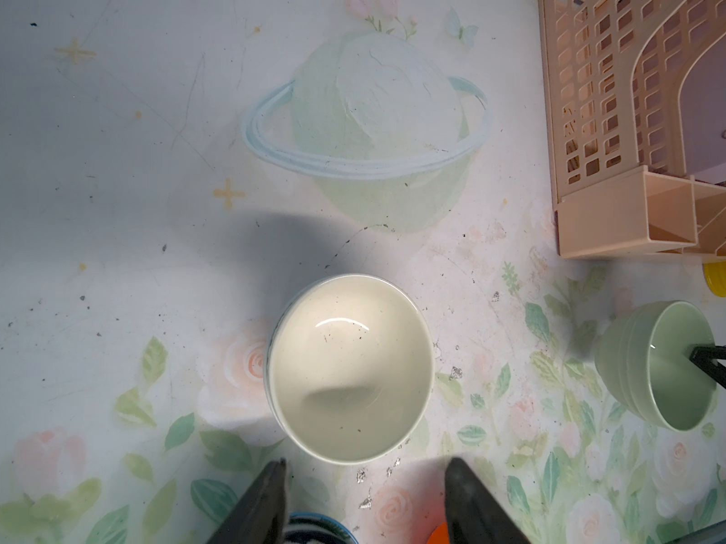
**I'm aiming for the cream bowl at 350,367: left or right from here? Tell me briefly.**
For alignment with the cream bowl at 350,367, the direction of travel is left.

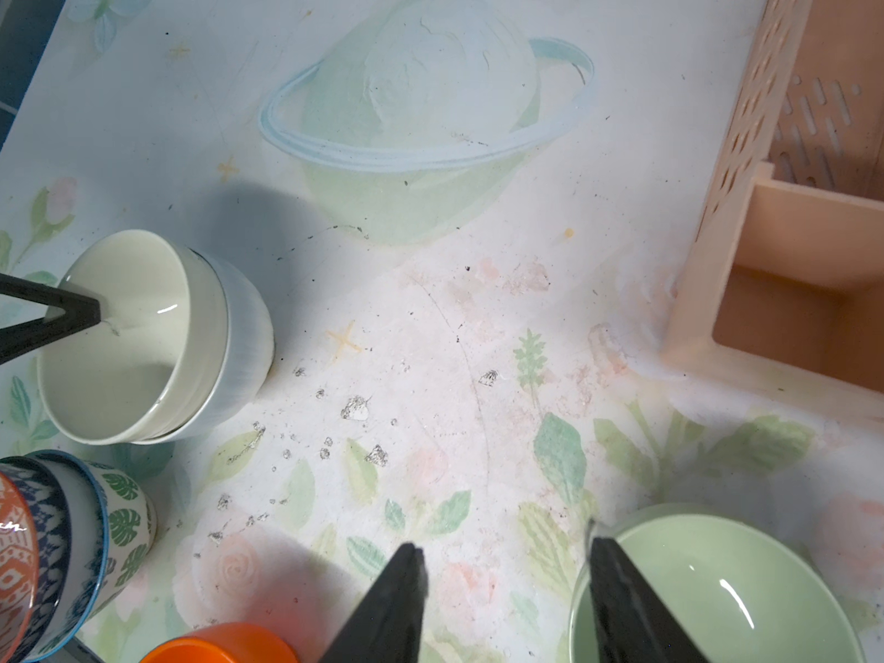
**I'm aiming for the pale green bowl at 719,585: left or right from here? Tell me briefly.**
For alignment with the pale green bowl at 719,585, the direction of travel is right.

